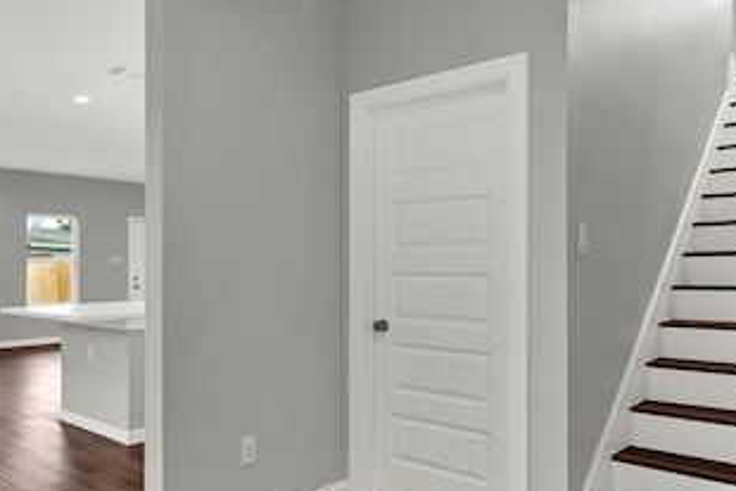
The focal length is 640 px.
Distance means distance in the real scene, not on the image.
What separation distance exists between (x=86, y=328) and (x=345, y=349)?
2.44m

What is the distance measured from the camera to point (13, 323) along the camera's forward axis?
889 cm

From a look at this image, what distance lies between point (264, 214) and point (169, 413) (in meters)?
1.00

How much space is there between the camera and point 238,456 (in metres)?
2.82

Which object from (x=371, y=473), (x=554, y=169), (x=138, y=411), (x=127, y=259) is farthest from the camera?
(x=127, y=259)

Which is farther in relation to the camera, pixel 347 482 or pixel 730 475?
pixel 347 482

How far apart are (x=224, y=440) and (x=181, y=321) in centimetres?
59

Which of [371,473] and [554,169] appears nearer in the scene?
[554,169]

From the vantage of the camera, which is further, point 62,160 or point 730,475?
point 62,160

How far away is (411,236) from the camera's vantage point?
3293mm

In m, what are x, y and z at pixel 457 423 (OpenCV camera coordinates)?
(0.40, 0.85, 3.14)

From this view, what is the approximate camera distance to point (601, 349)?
301 centimetres

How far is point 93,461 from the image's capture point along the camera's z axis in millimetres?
3902

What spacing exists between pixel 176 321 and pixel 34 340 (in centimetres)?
796

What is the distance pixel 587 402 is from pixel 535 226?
783mm

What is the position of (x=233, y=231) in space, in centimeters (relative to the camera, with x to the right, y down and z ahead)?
(-61, -6, 281)

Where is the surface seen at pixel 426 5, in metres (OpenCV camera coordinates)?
(0.25, -1.15, 3.18)

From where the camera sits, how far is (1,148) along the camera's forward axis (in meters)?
7.50

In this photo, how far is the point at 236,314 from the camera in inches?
111

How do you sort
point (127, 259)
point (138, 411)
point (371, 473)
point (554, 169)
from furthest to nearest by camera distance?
point (127, 259) > point (138, 411) > point (371, 473) > point (554, 169)

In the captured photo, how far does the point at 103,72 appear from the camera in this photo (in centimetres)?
483

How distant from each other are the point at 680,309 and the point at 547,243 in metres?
1.45

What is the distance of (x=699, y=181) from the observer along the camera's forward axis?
454 centimetres
